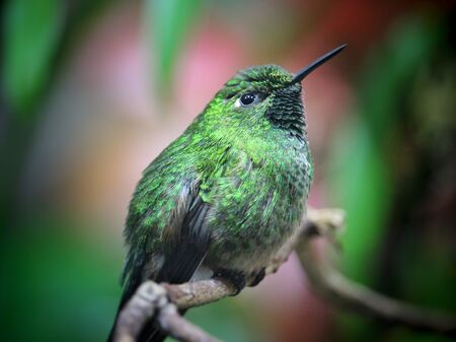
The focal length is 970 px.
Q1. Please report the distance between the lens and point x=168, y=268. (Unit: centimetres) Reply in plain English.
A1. By my estimate, point x=168, y=268 is 20.8 centimetres from the camera.

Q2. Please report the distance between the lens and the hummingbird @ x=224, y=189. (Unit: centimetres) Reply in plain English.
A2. By my estimate, the hummingbird @ x=224, y=189 is 22.1 centimetres from the camera.

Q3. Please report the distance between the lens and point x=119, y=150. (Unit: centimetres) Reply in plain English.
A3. By my estimate, point x=119, y=150 is 24.3 centimetres from the camera.

